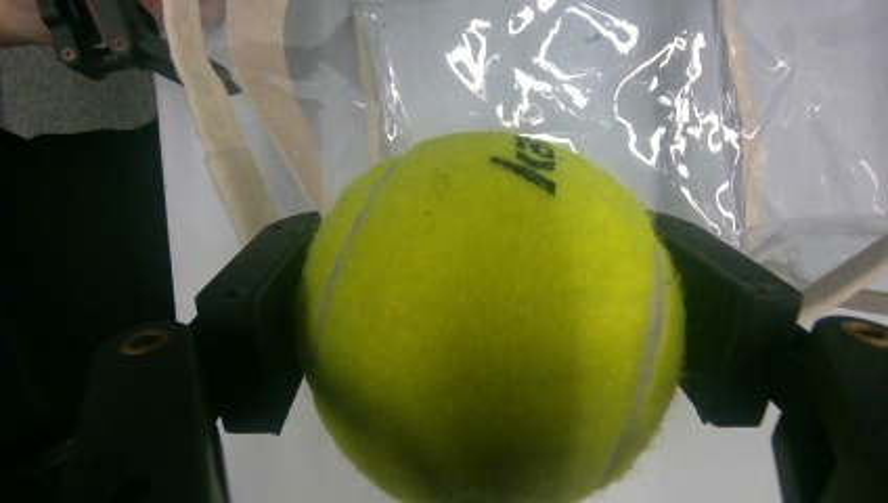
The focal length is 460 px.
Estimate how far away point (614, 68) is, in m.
0.306
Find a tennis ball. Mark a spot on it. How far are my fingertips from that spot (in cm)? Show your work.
Where the fingertips would meet: pixel (479, 277), depth: about 11.2 cm
Tennis ball: pixel (491, 338), depth: about 6.3 cm
Forward = object depth - fingertip depth = 6.3 - 11.2 = -4.9 cm
Right of the fingertips: about -0.2 cm
Down from the fingertips: about 0.5 cm
Total distance = sqrt(forward^2 + right^2 + down^2) = sqrt((-4.9)^2 + (-0.2)^2 + 0.5^2) = 4.9 cm
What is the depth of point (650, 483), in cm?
30.5
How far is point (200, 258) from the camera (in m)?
0.313
